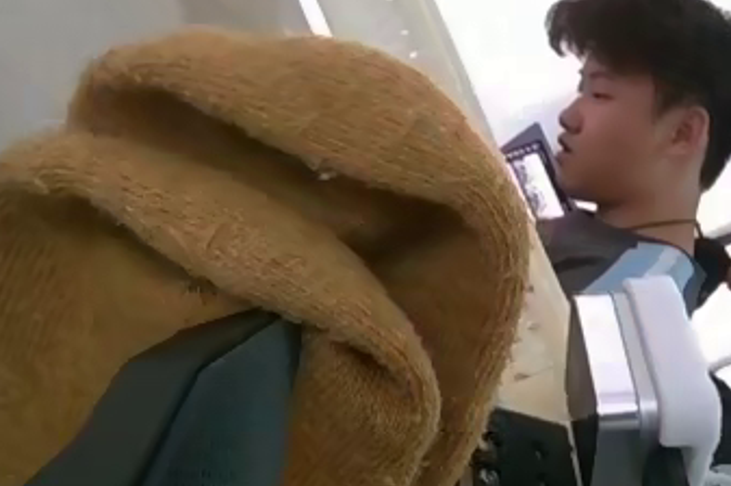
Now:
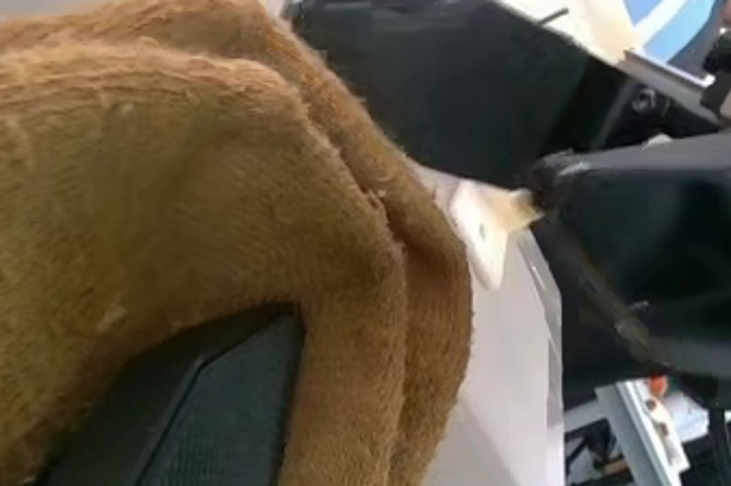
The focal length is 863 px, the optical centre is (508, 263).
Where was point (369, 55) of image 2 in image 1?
hidden
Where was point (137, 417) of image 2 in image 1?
on the gripper
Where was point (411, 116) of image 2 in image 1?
hidden
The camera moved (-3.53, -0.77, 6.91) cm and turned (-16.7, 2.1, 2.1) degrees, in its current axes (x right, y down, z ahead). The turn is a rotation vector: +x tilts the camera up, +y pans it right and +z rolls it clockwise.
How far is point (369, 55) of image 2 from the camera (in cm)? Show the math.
Match in image 1: hidden, so can't triangulate
Depth by eye ≈ 11.7 cm
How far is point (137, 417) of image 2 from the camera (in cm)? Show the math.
Match in image 1: it moves with the camera, so can't triangulate
Depth by eye ≈ 7.1 cm
